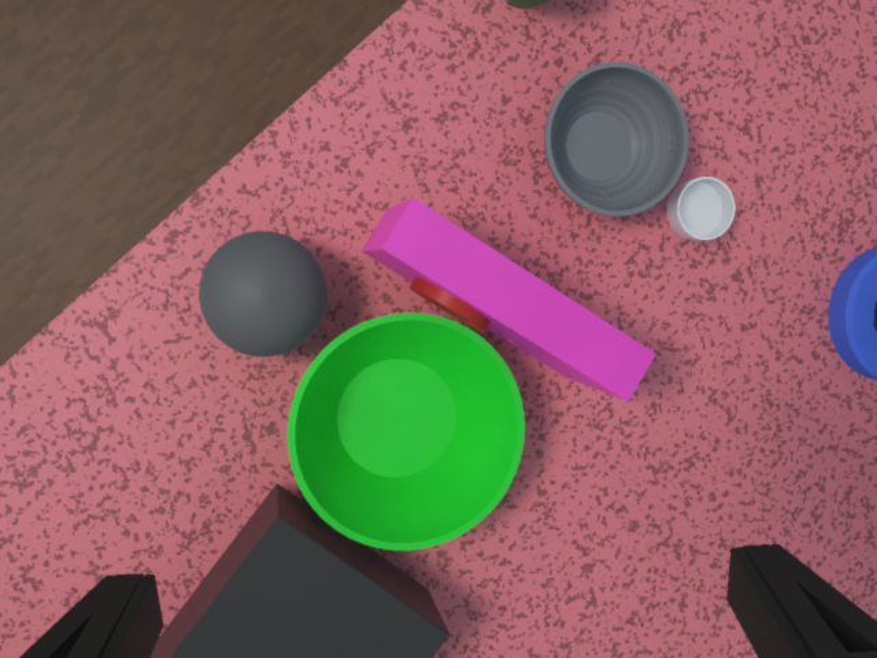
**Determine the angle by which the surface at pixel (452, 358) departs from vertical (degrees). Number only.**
32

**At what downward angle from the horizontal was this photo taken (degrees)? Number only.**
78

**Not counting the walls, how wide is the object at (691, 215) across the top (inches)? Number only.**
1.4

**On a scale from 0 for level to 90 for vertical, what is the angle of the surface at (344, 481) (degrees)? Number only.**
58

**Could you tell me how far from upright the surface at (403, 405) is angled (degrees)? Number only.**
90

